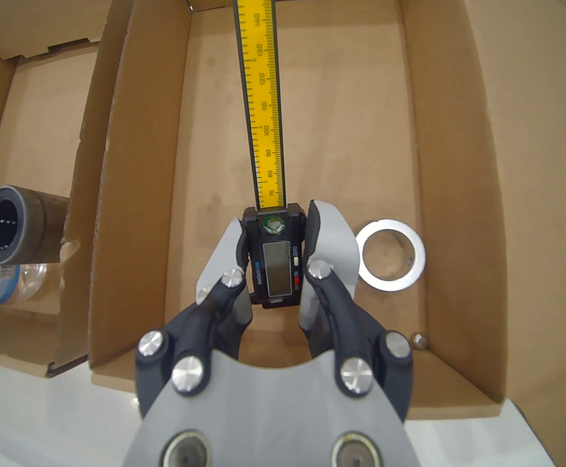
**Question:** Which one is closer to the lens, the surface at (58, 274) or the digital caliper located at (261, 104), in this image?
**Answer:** the digital caliper located at (261, 104)

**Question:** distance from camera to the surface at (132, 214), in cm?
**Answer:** approx. 14.3 centimeters

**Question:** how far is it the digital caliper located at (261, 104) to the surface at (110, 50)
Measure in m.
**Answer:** approx. 0.138 meters

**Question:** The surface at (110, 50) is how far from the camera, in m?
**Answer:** approx. 0.136 meters

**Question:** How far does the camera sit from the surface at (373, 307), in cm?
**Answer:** approx. 16.6 centimeters

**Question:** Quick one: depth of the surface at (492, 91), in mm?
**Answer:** approx. 108 millimeters

